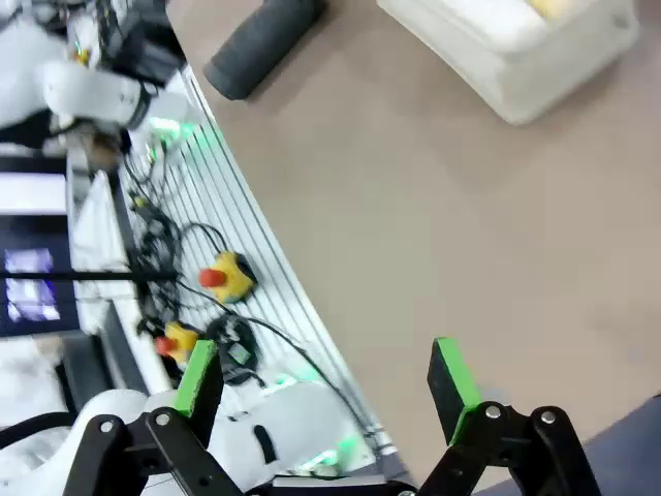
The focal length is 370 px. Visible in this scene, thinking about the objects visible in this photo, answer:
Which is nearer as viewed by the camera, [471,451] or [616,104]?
[471,451]

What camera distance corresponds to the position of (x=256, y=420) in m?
0.513

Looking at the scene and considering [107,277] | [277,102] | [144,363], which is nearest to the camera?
[277,102]

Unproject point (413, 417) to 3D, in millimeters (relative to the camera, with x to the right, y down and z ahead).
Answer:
(93, 184, 393)

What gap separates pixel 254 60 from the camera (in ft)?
1.583

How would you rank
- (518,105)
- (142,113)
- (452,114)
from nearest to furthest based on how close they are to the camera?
1. (518,105)
2. (452,114)
3. (142,113)

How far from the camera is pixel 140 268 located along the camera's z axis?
952 millimetres

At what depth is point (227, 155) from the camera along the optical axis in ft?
2.636

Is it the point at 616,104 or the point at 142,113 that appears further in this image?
the point at 142,113

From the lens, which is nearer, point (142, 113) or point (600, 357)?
point (600, 357)

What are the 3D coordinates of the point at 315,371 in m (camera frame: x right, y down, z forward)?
(-0.029, 0.205, 0.643)

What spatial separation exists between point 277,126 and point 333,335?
303 millimetres

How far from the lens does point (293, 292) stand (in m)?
0.683

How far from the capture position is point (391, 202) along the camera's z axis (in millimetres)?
418

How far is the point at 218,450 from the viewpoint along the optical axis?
434 millimetres

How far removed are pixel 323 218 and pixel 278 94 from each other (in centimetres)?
21.3

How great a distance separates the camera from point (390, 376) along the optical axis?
16.18 inches

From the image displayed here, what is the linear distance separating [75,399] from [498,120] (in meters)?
1.263

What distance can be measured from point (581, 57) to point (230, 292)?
67.1 cm

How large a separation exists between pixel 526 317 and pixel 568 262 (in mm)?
69

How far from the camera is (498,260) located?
351 mm

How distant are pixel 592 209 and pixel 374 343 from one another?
280 mm

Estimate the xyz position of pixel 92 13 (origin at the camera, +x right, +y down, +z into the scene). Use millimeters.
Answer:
(-1469, -1487, 1596)
